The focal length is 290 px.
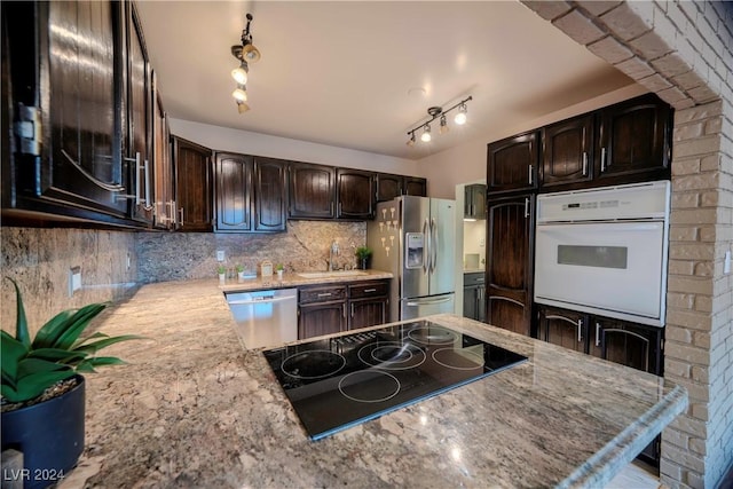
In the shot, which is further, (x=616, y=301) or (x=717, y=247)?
(x=616, y=301)

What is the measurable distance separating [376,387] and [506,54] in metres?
2.07

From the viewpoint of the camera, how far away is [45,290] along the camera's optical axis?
3.31ft

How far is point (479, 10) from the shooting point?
4.83 ft

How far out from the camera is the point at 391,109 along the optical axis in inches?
104

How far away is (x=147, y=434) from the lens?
615 mm

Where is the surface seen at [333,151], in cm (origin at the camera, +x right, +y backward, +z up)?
(-43, -378, 122)

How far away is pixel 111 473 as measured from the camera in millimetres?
514

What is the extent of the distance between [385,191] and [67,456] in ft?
11.6

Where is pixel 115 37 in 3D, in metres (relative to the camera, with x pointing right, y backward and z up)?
(-0.66, -0.75, 0.54)

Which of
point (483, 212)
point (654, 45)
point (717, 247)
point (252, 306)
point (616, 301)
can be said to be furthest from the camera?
point (483, 212)

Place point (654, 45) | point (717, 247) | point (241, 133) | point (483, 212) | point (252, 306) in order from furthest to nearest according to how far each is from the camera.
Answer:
point (483, 212) → point (241, 133) → point (252, 306) → point (717, 247) → point (654, 45)

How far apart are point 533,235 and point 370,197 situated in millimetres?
1962

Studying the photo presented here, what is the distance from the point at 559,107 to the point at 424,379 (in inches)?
109

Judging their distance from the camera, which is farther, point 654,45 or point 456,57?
point 456,57

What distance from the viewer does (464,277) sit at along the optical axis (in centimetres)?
385

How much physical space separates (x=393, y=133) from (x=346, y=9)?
1833mm

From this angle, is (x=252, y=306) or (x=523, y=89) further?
(x=252, y=306)

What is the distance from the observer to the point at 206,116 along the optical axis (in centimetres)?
284

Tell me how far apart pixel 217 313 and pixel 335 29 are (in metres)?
1.75

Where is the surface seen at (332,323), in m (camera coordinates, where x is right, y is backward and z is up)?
(-0.36, -3.11, -0.85)

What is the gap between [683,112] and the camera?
5.15 ft

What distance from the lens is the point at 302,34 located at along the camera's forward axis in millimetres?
1666
